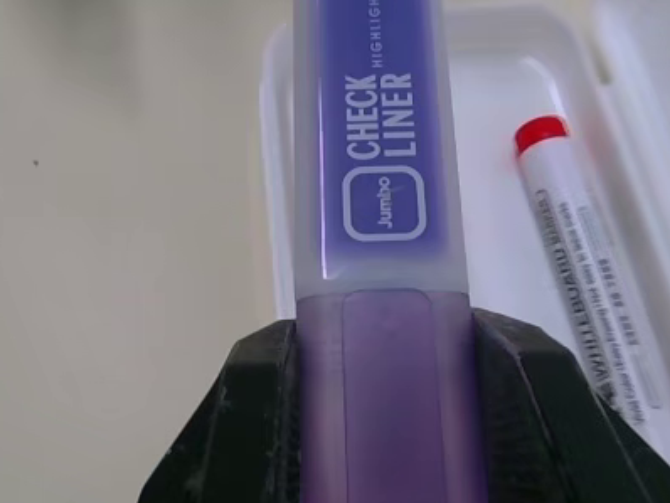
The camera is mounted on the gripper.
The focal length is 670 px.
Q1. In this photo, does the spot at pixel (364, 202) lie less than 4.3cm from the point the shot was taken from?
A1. no

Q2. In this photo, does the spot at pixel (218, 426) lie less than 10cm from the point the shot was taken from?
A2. yes

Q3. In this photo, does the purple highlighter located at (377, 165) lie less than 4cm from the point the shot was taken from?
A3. no

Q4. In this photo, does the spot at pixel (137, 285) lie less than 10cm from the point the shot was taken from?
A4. no

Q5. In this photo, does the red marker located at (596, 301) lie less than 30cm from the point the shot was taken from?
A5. yes

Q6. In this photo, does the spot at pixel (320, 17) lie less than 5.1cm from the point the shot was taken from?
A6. no

